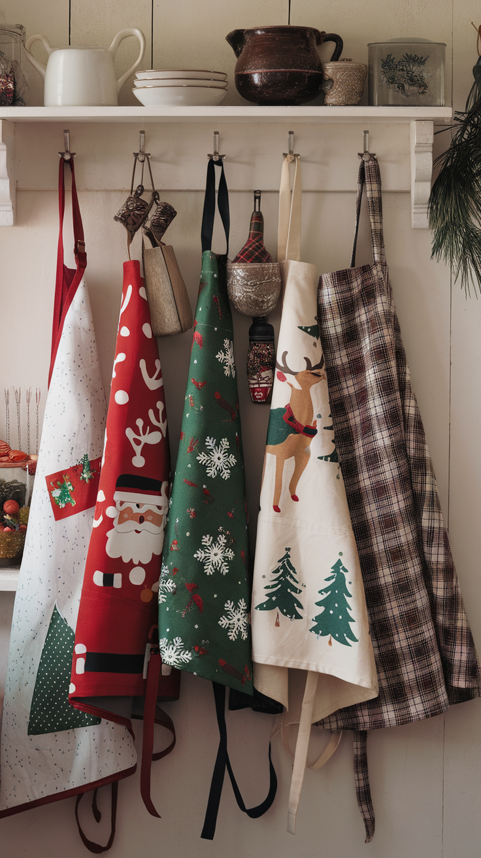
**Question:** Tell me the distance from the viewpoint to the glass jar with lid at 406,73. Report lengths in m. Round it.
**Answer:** 1.22

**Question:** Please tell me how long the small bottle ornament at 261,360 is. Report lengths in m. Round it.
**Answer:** 0.14

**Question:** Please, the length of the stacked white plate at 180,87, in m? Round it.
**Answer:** 0.14

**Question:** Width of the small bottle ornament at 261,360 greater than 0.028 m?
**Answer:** Yes

